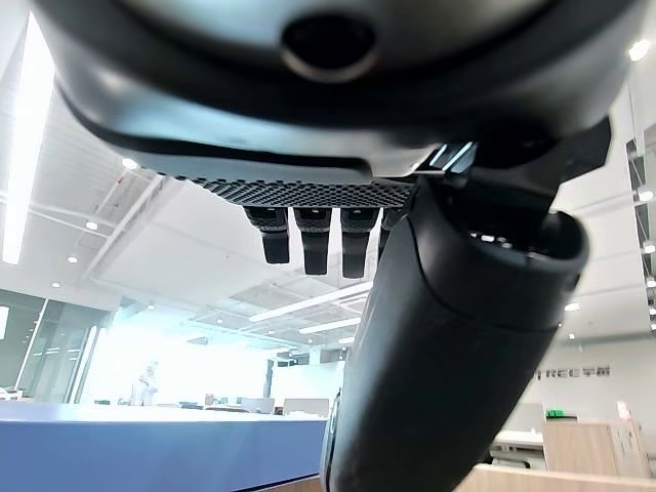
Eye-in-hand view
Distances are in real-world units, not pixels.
<question>What is the direct line distance between the spot at pixel column 316, row 227 and the spot at pixel column 533, row 160? Roughly is fine. Write numbers in words.</question>
<answer>twelve centimetres</answer>
<question>So how far away from us is the spot at pixel column 406, row 234 in this picture? Roughly is fine. Write numbers in words.</question>
<answer>seven centimetres</answer>
<question>Pick the nearer of the spot at pixel column 479, row 435 and the spot at pixel column 327, row 202.</question>
<answer>the spot at pixel column 479, row 435</answer>
<question>camera to the spot at pixel column 316, row 227 longer than camera to the spot at pixel column 420, row 287?</question>
<answer>yes</answer>
